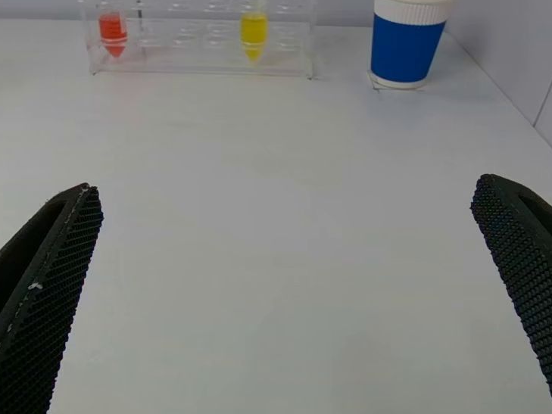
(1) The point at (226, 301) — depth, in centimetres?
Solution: 27.8 cm
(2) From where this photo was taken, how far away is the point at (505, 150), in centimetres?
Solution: 42.7 cm
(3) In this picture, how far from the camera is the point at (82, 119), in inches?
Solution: 17.1 in
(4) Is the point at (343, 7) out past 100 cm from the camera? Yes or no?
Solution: no
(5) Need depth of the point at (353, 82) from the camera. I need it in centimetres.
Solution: 52.2 cm
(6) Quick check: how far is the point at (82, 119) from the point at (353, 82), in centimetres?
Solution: 27.4 cm
